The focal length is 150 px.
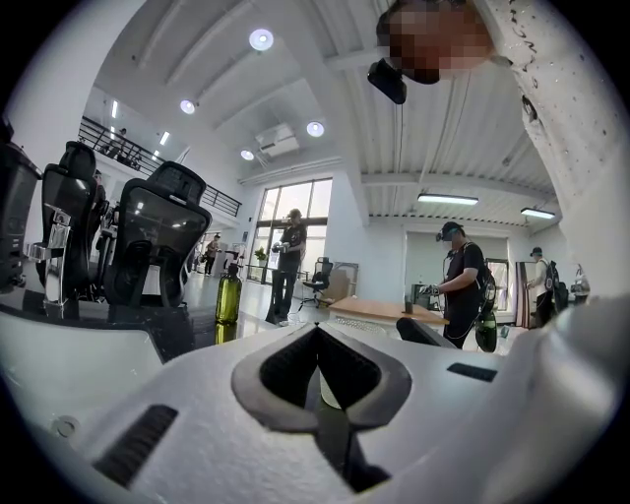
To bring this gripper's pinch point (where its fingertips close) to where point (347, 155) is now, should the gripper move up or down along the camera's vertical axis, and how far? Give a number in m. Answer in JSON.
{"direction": "up", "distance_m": 1.458}

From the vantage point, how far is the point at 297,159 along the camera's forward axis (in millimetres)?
4510

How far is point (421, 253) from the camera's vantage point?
3336 mm

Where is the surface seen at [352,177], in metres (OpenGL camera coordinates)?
(0.632, 1.270, -2.384)

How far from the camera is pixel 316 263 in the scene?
3.767 metres

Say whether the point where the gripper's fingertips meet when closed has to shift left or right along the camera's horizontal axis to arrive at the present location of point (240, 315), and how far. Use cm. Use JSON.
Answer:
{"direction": "left", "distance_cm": 24.2}

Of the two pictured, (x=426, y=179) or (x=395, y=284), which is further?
(x=395, y=284)

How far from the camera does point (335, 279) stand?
3.929 metres

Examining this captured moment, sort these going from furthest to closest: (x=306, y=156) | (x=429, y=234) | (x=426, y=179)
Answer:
(x=306, y=156), (x=429, y=234), (x=426, y=179)

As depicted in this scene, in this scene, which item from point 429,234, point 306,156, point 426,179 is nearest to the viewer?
point 426,179

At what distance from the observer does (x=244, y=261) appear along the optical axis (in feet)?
16.760

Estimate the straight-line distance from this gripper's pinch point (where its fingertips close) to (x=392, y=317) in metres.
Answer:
1.174

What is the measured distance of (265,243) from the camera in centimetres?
514.6

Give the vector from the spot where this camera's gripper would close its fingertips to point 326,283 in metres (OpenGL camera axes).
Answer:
(0.226, -0.703, -3.324)

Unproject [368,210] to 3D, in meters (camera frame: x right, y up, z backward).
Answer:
(1.359, 1.062, -3.676)

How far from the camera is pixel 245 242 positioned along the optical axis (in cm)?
525.7

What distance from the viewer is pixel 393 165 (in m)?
2.102

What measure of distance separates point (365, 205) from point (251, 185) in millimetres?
4956

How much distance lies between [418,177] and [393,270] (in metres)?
2.274

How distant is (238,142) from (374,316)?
619.8 centimetres

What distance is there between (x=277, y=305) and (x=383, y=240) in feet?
10.109

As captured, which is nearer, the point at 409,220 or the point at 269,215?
the point at 409,220

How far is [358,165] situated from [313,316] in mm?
2658

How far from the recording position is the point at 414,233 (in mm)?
3482

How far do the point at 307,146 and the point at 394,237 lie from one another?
12.800 ft

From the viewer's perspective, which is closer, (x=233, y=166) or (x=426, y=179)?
(x=426, y=179)

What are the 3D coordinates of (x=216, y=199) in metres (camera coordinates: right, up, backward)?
(-3.687, 1.901, -4.710)
